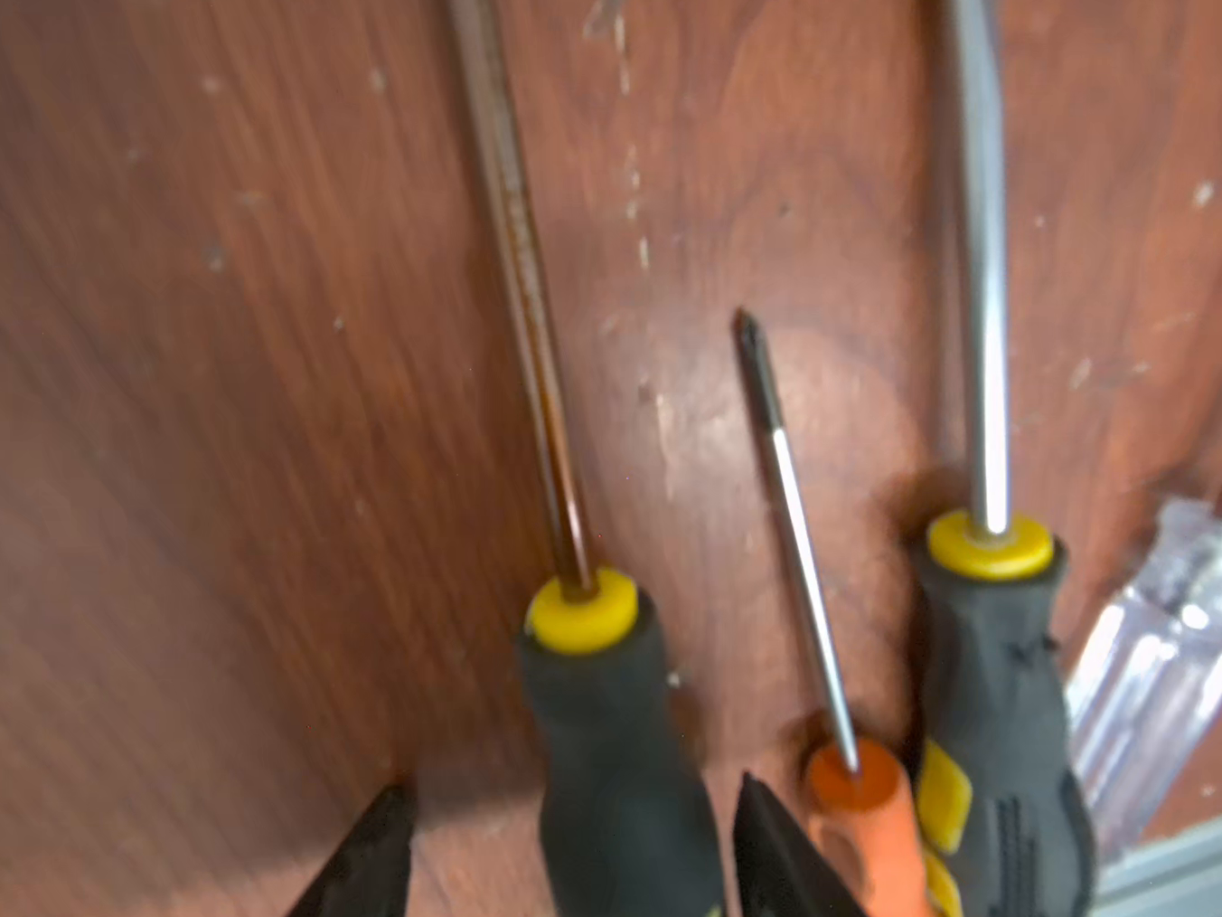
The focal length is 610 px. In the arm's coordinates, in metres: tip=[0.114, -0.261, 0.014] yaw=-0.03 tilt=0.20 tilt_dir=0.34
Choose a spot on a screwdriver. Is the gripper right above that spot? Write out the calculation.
Screwdriver: at (624, 821)
Spot straight below the gripper: (576, 804)
Gap right in the image ≈ 0.004 m
Gap up in the image ≈ 0.010 m (as if seen from straight overhead; perspective puts the point's pixel below the landing spot)
Image right, in the arm's axes = (cos(yaw), sin(yaw)) = (cos(-0.03), sin(-0.03)) = (1.000, -0.030)
Image up, in the arm's axes = (-sin(yaw), cos(yaw)) = (0.030, 1.000)
Move = gap right × image right + gap up × image up = 0.004 × (1.000, -0.030) + 0.010 × (0.030, 1.000) = (0.004, 0.010) m
New position = tip + move = (0.114, -0.261) + (0.004, 0.010) = (0.118, -0.251) m
Length of the move = √(0.004² + 0.010²) = 0.011 m
Lined up (within 0.02 m)? 0.011 < 0.02, so yes
